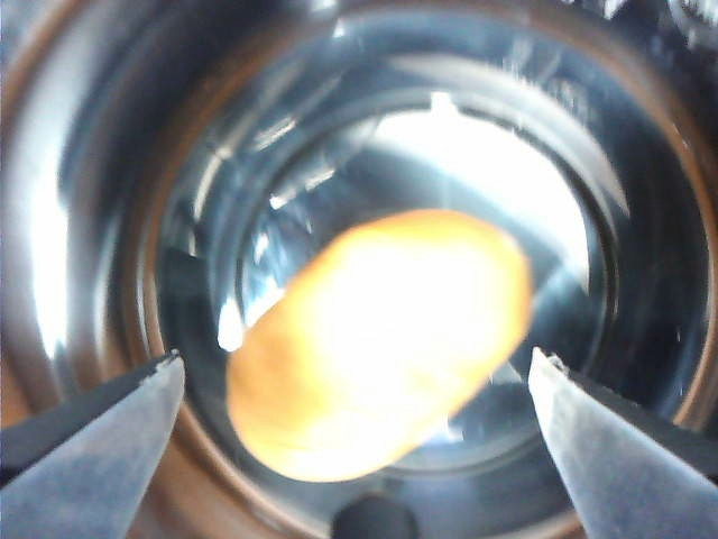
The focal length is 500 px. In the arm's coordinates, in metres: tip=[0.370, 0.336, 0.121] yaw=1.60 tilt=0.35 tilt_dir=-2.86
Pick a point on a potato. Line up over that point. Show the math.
Potato: at (397, 322)
Spot straight below the gripper: (372, 389)
Offset right in the picture ≈ 0.005 m
Offset up in the picture ≈ 0.017 m
Picture right, in the arm's axes = (cos(yaw), sin(yaw)) = (cos(1.60), sin(1.60)) = (-0.029, 1.000)
Picture up, in the arm's axes = (-sin(yaw), cos(yaw)) = (-1.000, -0.029)
Move = offset right × picture right + offset up × picture up = 0.005 × (-0.029, 1.000) + 0.017 × (-1.000, -0.029) = (-0.017, 0.005) m
Goal = tip + move = (0.370, 0.336) + (-0.017, 0.005) = (0.353, 0.341) m
Length of the move = √((-0.017)² + 0.005²) = 0.018 m
Already lined up (within 0.02 m)? 0.018 < 0.02, so yes
